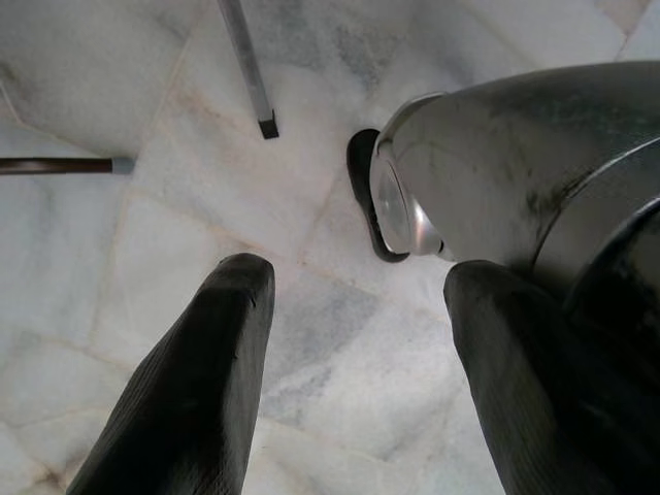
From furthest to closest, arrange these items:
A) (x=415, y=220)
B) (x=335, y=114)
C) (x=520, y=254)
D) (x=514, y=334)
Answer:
1. (x=335, y=114)
2. (x=415, y=220)
3. (x=520, y=254)
4. (x=514, y=334)

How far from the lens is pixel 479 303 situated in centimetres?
8.2

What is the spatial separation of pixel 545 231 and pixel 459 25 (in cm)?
56.8

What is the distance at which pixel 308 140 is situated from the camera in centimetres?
59.0

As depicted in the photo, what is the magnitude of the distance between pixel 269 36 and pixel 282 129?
12.3 centimetres

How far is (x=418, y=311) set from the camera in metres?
0.63

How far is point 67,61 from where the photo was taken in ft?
1.88

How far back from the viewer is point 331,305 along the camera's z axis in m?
0.63

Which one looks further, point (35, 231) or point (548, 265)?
point (35, 231)

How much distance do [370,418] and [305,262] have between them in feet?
0.87

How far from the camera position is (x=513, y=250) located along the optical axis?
103 mm

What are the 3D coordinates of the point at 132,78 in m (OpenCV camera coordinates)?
(-0.276, -0.227, 0.578)

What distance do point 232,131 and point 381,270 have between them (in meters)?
0.29

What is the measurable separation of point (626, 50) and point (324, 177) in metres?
0.45

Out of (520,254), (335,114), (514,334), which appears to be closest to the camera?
(514,334)

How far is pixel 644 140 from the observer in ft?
0.28

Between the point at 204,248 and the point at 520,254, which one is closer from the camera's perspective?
the point at 520,254

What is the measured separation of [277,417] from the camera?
25.53 inches

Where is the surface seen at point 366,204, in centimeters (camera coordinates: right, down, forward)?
(4.9, -5.5, 60.3)

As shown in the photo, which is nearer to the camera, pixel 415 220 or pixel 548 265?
pixel 548 265

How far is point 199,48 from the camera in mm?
570

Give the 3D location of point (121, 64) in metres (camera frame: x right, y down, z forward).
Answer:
(-0.290, -0.245, 0.574)

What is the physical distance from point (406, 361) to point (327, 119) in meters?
0.38
